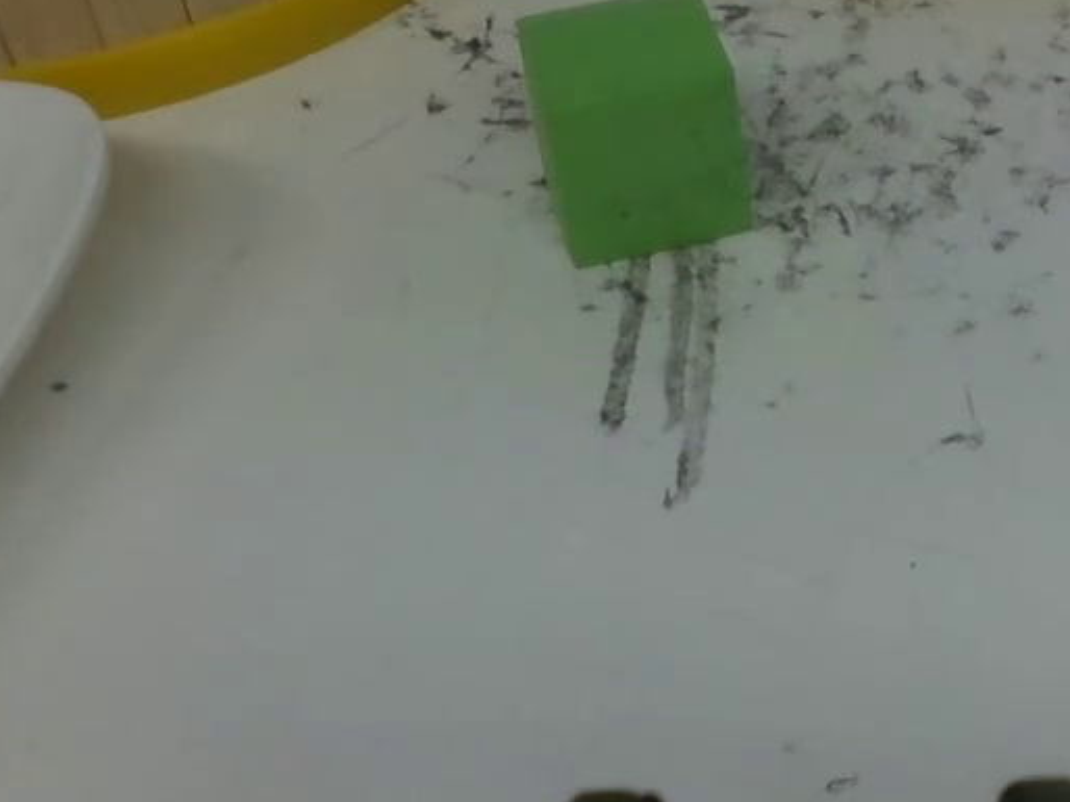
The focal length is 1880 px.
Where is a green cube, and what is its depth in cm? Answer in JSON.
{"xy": [629, 78], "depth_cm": 33.4}
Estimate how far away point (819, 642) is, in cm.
28.0
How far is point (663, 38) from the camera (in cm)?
34.0
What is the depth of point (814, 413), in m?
0.316
